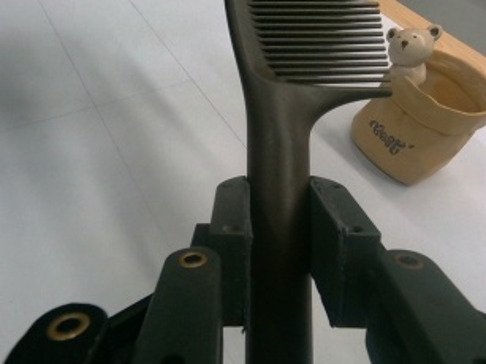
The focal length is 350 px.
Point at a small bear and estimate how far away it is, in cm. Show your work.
Position in the image: (410, 41)
Edges: (414, 29), (419, 84)
Size in pixels = √((419 - 414)² + (84 - 29)²) = 55 px
True size ≈ 3.6 cm
Depth = focal length × true size / size in pixels = 350 × 3.6 / 55 = 22.9 cm
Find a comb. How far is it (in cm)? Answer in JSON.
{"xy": [309, 43], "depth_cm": 9.0}
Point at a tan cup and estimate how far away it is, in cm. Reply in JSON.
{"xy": [413, 127], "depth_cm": 24.1}
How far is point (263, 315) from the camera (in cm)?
8.0
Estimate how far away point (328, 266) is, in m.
0.074
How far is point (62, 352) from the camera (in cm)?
5.2
